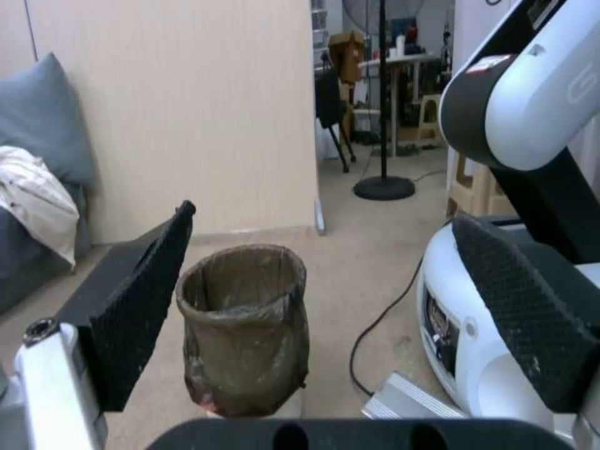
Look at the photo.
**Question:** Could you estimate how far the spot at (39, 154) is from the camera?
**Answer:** 136.3 cm

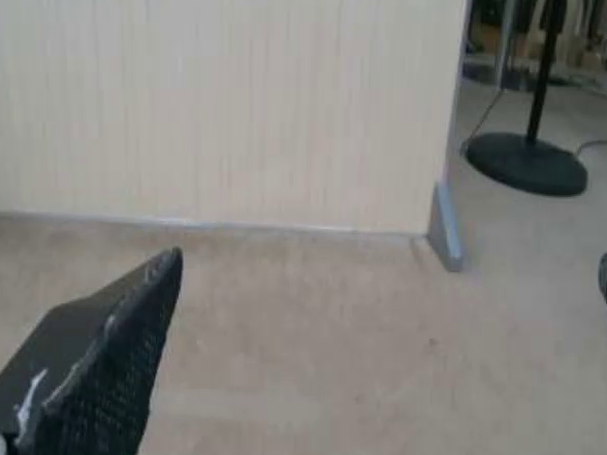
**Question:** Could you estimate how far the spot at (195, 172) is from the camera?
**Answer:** 112.3 cm

